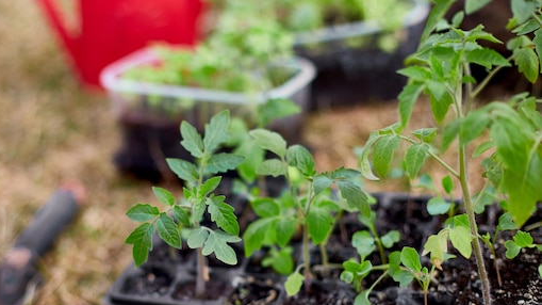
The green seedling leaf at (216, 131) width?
1.8 cm
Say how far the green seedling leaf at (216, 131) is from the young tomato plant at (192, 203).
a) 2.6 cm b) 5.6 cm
b)
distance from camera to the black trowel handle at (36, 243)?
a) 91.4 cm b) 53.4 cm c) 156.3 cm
a)
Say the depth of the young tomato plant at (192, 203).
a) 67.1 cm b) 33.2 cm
a)
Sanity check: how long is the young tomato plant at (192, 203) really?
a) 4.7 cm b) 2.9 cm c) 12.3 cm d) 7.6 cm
c)
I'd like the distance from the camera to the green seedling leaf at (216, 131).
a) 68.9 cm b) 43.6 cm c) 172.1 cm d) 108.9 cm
a)
